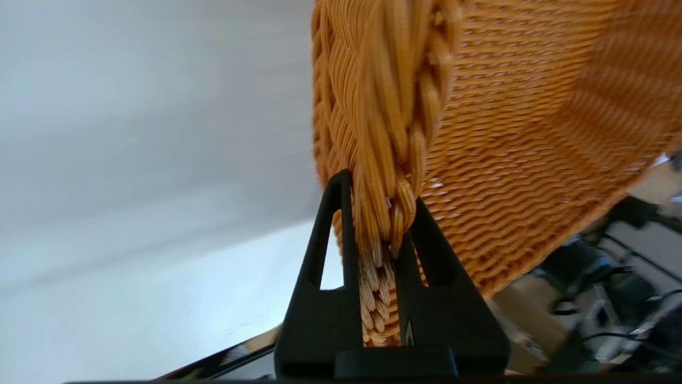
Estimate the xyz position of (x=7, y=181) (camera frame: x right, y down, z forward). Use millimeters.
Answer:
(-186, -8, 187)

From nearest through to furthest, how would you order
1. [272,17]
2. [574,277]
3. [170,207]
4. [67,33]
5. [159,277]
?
[67,33], [272,17], [170,207], [159,277], [574,277]

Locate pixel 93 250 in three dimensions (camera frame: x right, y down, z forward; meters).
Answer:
(-0.171, 0.036, 0.230)

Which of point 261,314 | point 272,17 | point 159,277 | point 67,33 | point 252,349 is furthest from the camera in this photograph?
point 252,349

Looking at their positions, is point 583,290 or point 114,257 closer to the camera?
point 114,257

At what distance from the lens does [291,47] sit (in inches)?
8.60

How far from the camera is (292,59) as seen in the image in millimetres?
223

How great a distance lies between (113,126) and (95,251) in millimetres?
92

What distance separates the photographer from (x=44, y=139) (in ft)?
0.604

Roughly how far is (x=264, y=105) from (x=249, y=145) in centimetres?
3.0

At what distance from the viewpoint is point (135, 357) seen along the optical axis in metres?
0.298

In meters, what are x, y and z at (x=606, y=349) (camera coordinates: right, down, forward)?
(0.427, 0.250, 0.560)

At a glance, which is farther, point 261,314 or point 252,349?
point 252,349

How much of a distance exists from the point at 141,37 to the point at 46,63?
0.046m

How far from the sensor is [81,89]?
18.0 cm

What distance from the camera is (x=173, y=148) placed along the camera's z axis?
218mm

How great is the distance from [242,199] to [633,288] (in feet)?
2.078

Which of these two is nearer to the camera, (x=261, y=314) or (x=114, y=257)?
(x=114, y=257)

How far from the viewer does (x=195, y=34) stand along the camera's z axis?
0.626 ft

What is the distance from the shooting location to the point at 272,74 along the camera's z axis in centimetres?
22.2

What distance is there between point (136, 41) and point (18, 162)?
0.092 m

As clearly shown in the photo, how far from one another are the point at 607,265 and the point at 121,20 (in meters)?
0.715

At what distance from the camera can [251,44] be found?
20.7cm
